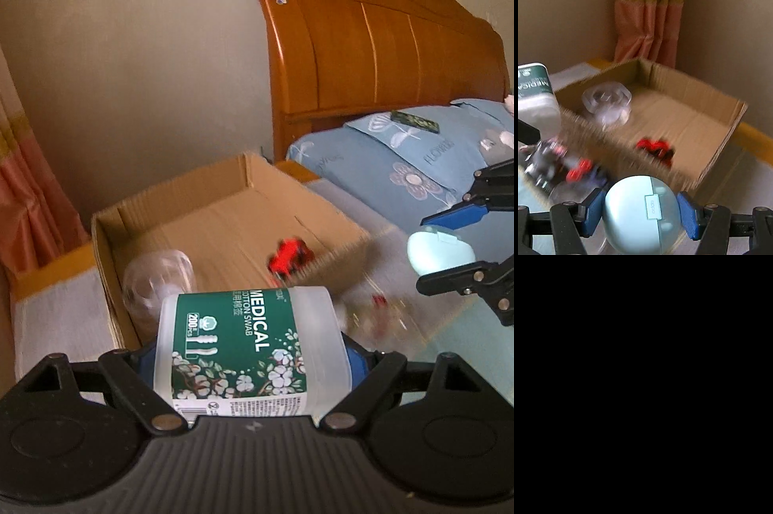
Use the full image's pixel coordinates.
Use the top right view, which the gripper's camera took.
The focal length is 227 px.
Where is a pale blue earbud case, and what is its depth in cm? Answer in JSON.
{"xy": [638, 217], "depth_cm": 12.0}
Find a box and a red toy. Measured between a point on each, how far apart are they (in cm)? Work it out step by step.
Box: at (722, 118), depth ≈ 42.7 cm
Red toy: at (655, 149), depth ≈ 27.9 cm
Difference in the image plane ≈ 15.4 cm
Depth difference = 42.7 - 27.9 = 14.8 cm
Distance = sqrt(difference in the image plane^2 + depth difference^2) = sqrt(15.4^2 + 14.8^2) = 21.4 cm
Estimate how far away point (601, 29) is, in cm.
78.4
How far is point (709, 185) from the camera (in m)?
0.329
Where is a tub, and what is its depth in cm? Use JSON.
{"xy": [526, 97], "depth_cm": 17.8}
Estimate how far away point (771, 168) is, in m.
0.370
